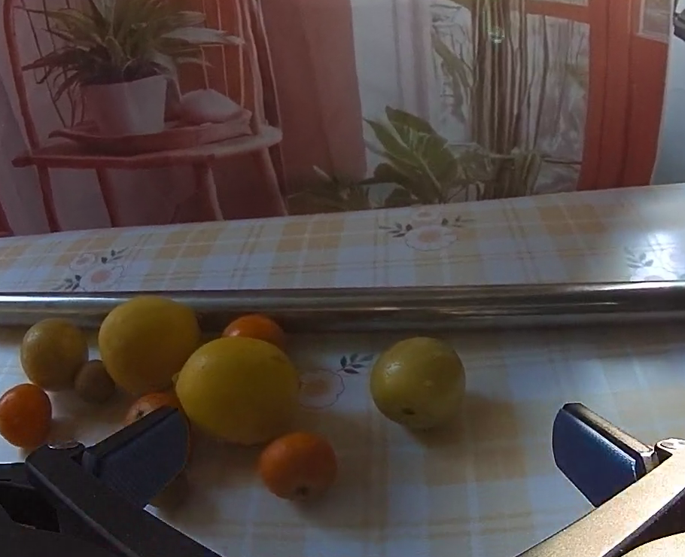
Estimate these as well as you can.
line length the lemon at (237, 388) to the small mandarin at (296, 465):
4.7 cm.
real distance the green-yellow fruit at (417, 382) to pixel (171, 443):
16.3 cm.
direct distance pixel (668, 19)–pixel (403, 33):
32.2 cm.
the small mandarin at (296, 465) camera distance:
24.5 cm.
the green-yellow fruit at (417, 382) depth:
26.2 cm.
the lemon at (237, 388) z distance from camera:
26.3 cm.
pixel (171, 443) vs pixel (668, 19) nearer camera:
Pixel (171, 443).
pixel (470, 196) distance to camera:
72.1 cm.
